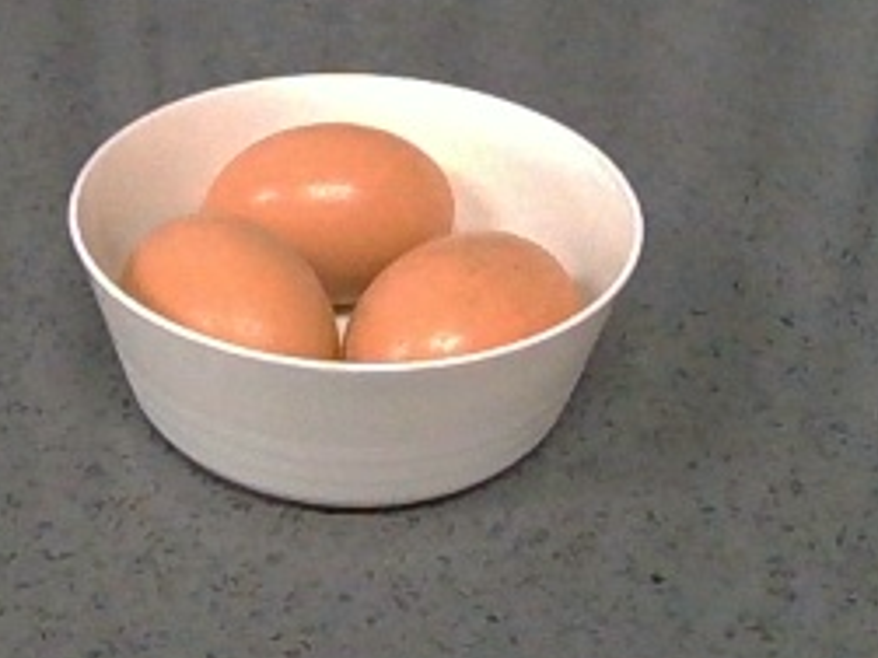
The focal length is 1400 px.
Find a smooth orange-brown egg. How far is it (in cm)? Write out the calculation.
Position in the image: (459, 295)
Endpoints: (351, 316), (567, 273)
Span in the image = √((567 - 351)² + (316 - 273)²) = 220 px
Real span ≈ 4.4 cm
Depth = focal length × real span / span in the image = 1400 × 4.4 / 220 = 28.0 cm
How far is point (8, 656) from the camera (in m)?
0.244
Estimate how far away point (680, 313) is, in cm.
33.7
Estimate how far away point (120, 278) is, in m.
0.289
